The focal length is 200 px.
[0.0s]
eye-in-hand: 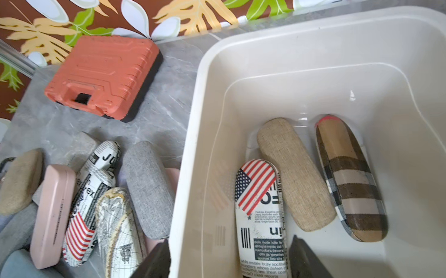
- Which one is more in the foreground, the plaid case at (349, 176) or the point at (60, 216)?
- the plaid case at (349, 176)
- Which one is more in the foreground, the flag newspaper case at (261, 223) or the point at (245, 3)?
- the flag newspaper case at (261, 223)
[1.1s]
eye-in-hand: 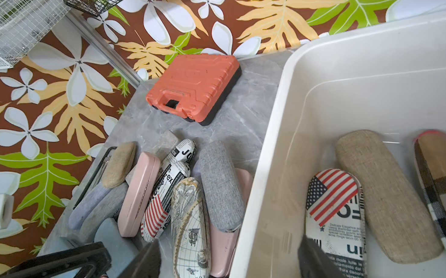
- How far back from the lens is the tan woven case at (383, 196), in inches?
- roughly 10 inches
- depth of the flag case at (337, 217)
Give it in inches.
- roughly 10 inches
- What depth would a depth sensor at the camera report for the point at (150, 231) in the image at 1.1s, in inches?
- roughly 15 inches
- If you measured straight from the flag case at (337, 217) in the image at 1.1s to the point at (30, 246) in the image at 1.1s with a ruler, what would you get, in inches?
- roughly 33 inches
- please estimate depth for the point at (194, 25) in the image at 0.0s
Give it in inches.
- roughly 21 inches
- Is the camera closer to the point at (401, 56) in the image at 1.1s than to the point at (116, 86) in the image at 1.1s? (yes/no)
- yes
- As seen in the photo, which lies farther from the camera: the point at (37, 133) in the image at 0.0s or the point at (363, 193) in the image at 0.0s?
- the point at (37, 133) in the image at 0.0s
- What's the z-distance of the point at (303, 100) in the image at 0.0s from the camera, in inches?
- roughly 11 inches
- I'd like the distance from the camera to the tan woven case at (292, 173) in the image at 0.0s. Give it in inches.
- roughly 11 inches
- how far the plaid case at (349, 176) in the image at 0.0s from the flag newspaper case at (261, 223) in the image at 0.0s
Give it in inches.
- roughly 5 inches
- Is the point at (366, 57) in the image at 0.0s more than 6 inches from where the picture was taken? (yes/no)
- yes
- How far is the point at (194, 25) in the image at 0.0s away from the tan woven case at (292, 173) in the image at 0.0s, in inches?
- roughly 17 inches
